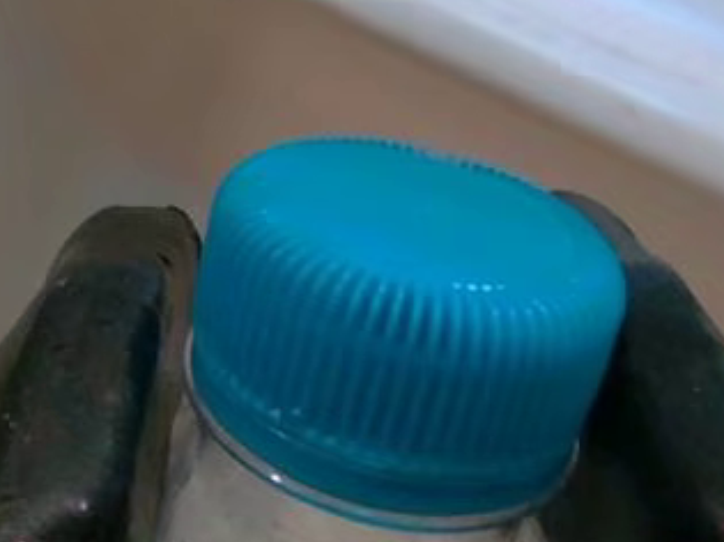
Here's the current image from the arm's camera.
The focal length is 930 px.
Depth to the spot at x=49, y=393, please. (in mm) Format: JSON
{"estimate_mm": 62}
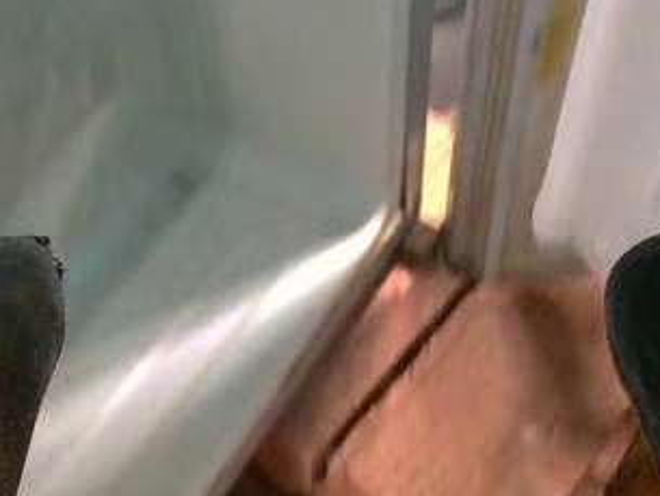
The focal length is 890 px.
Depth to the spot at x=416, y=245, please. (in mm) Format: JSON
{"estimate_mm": 425}
